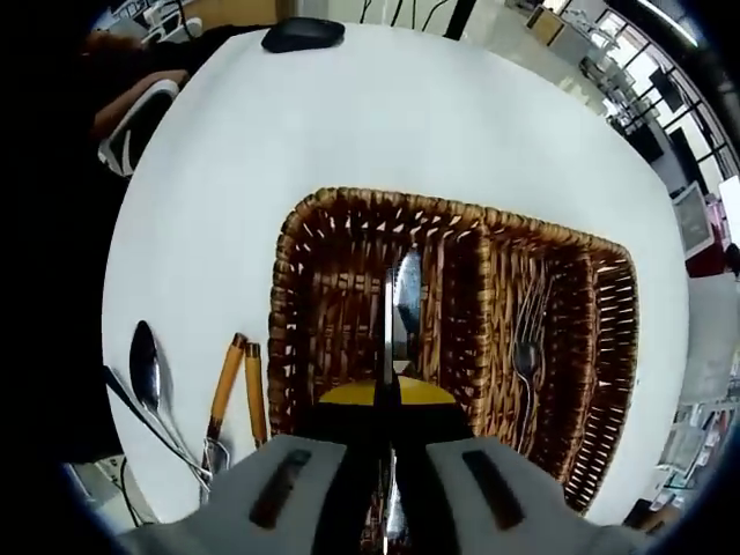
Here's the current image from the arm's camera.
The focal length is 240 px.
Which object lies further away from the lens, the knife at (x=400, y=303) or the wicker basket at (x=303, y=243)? knife
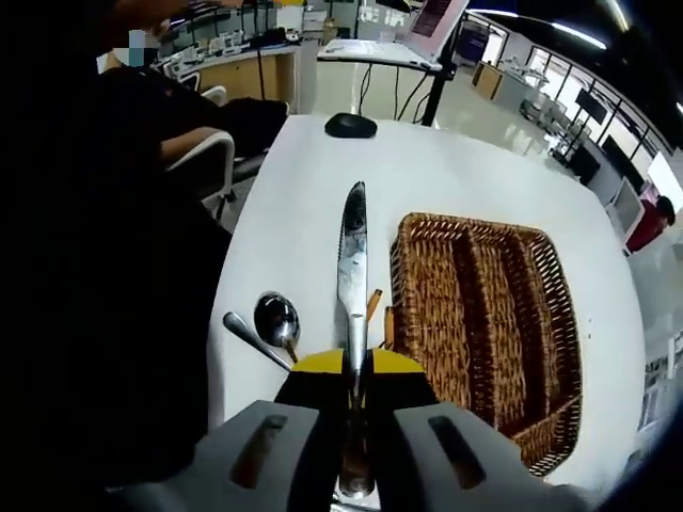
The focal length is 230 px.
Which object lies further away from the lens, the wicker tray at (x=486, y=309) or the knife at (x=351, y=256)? wicker tray
